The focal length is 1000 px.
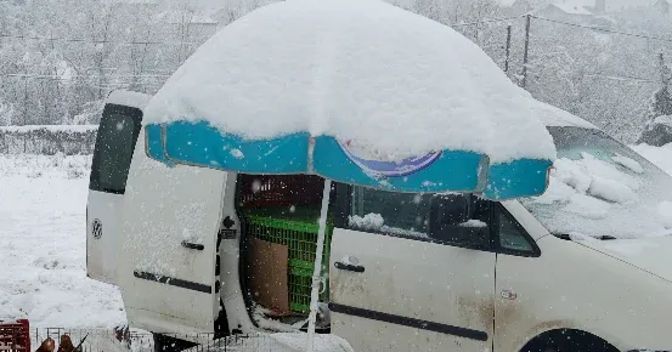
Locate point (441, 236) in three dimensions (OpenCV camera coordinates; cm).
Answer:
(59, 34, 573)

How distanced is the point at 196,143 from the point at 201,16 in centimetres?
5351

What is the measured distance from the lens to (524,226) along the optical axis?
548cm

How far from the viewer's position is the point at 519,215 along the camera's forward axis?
218 inches

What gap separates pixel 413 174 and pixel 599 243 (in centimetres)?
166

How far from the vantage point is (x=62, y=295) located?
9.59 m

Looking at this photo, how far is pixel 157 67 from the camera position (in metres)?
52.3

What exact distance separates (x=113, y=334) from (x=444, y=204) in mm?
1987

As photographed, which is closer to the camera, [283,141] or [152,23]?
[283,141]

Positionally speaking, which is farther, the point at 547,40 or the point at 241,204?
the point at 547,40

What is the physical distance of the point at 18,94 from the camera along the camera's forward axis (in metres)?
51.6

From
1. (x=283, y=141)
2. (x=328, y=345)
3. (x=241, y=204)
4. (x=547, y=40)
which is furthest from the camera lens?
(x=547, y=40)

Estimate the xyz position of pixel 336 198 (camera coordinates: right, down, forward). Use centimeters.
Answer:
(0, 14, 621)

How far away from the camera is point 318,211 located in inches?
269

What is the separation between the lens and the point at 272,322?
6.56 meters

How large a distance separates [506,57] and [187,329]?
33.7 metres

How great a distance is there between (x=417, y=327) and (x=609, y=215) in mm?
1241

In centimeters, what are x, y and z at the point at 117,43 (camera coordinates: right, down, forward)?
(-1182, -724, 5344)

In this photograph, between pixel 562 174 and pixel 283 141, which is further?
pixel 562 174

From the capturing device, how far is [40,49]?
53.7 meters

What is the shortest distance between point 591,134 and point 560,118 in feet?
0.70

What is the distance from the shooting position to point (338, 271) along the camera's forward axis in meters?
6.02

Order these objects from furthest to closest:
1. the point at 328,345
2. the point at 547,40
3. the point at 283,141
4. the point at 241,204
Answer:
the point at 547,40 > the point at 241,204 > the point at 328,345 > the point at 283,141
